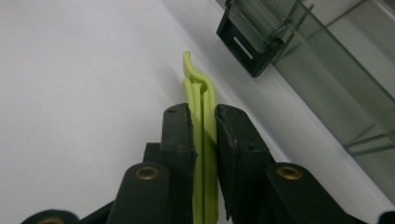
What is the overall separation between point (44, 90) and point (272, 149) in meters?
0.102

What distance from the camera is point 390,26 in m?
0.136

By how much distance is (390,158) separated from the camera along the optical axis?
0.097 meters

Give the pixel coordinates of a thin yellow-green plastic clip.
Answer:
[202,152]

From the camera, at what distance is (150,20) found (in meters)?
0.135

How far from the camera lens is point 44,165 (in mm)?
115

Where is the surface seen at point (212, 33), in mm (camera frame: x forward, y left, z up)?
(134, -7, 36)

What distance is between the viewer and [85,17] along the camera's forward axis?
5.30 inches

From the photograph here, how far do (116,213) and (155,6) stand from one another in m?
0.110

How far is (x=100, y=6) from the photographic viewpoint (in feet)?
0.449

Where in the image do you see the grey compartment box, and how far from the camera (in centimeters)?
[361, 66], 8.4 centimeters

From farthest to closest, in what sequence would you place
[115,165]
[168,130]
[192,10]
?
[192,10] → [115,165] → [168,130]

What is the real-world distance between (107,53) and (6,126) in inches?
2.15

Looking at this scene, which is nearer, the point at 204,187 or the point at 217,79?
the point at 204,187

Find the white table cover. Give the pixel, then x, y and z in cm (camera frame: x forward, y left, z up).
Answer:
[32, 86], at (12.4, 7.5, 1.2)

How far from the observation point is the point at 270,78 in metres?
0.128

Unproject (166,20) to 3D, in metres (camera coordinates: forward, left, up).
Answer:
(0.135, 0.015, 0.044)

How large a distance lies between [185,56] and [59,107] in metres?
0.061

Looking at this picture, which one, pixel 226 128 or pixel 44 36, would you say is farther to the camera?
pixel 44 36

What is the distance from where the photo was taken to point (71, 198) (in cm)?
11.2
